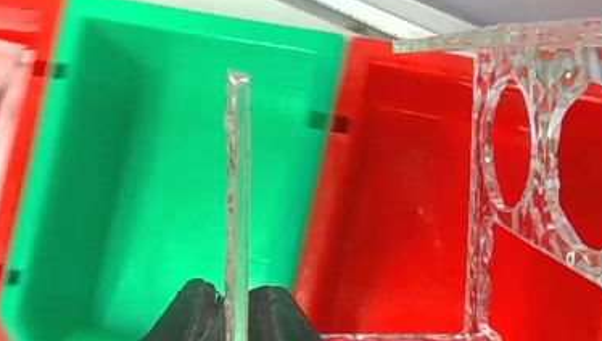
Can you tell me whether the point at (327, 140) or the point at (221, 118) is closer to the camera? -> The point at (327, 140)
Given the point at (277, 333) and the point at (208, 277), return the one farther from the camera. -> The point at (208, 277)
Work out how far the point at (23, 52) is from the camera's viewpoint. Round it. -> 15 in
Please report the distance between the lens and the point at (221, 113). Round it. -> 14 in
From this vantage point, how far off is the point at (414, 139)? Round it. -> 13 in
What distance separates the point at (277, 333) from the point at (23, 52)? Round it. -> 12 in
